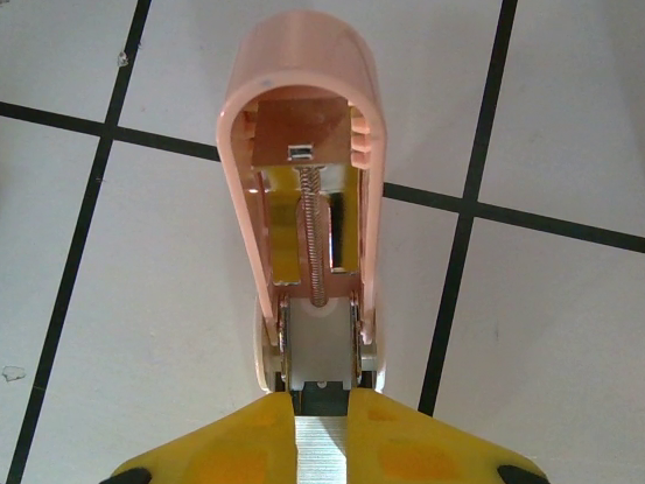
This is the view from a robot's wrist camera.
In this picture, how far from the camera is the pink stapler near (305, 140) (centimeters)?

6.2 centimetres.

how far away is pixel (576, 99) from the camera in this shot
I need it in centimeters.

12.2 centimetres.

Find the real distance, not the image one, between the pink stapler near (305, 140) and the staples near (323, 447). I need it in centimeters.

7.0 centimetres.

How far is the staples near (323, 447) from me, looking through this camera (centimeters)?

10.0 centimetres.

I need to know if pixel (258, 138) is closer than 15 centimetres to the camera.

Yes.

